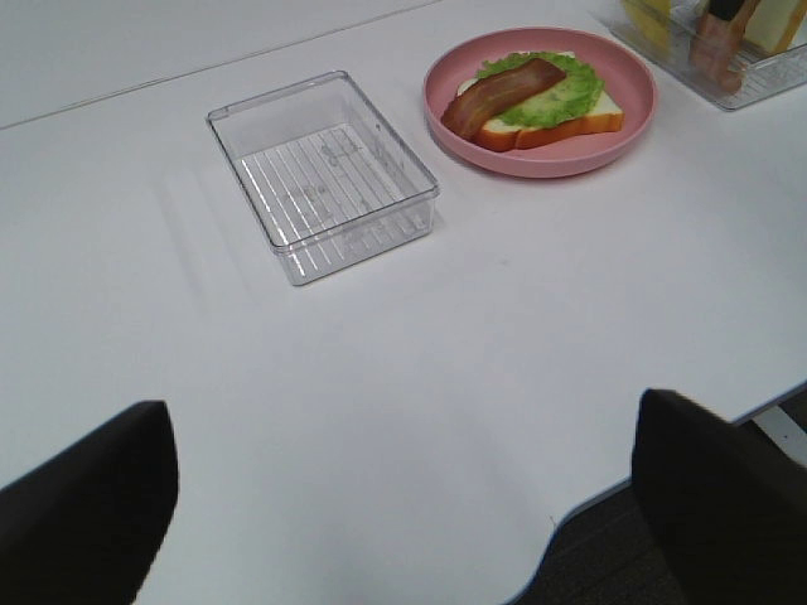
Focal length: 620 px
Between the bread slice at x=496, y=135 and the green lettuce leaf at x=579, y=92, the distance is 89 millimeters.
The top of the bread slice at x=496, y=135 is 25 millimeters above the table.
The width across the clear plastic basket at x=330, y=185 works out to 135 millimeters.
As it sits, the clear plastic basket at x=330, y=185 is 44 millimeters tall.
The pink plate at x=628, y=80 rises 30 millimeters from the table.
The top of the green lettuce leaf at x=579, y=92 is 32 millimeters above the table.
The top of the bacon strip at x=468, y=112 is 38 millimeters above the table.
